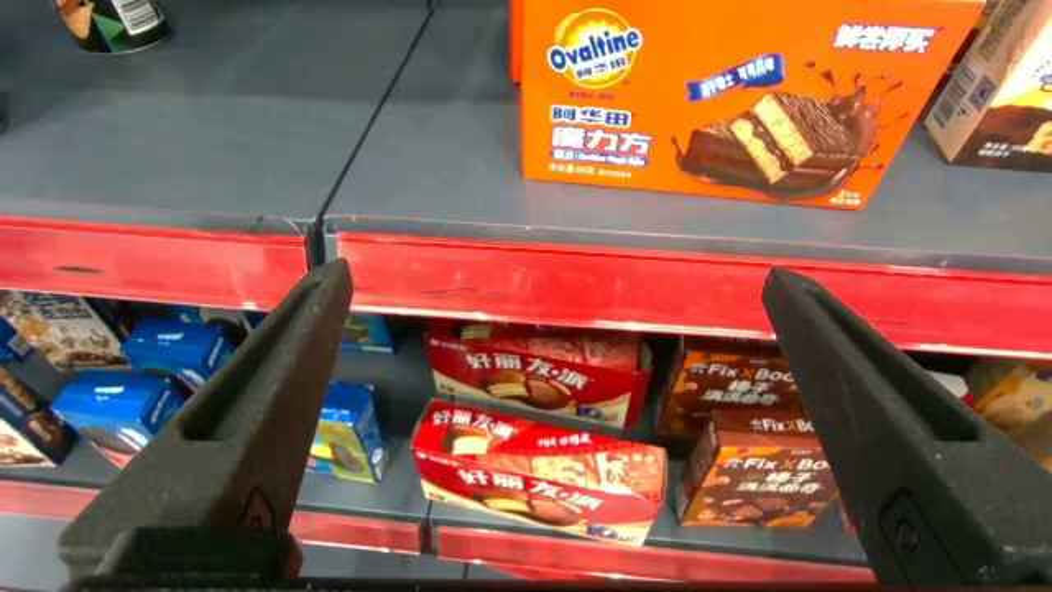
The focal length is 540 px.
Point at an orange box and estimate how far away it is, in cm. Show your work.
Pixel: (740, 99)
Endpoints: (520, 105), (924, 105)
Size in the image = 924 − 520 = 404 px
Real size ≈ 16.9 cm
Distance from the camera = focal length × real size / size in the image = 540 × 16.9 / 404 = 22.6 cm
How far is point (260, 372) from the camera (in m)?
0.089
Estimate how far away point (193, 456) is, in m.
0.072
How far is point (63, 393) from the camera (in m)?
0.522
